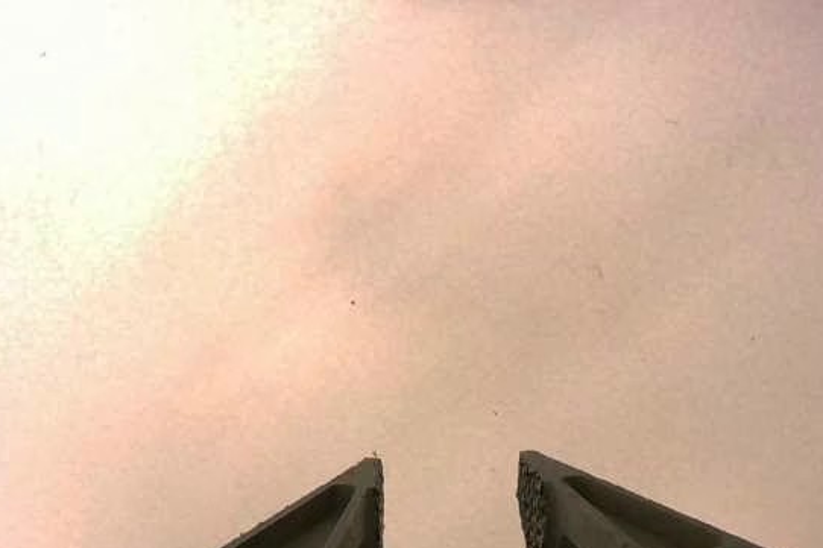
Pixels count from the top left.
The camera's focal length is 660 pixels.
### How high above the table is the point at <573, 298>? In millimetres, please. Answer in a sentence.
It's 0mm up.

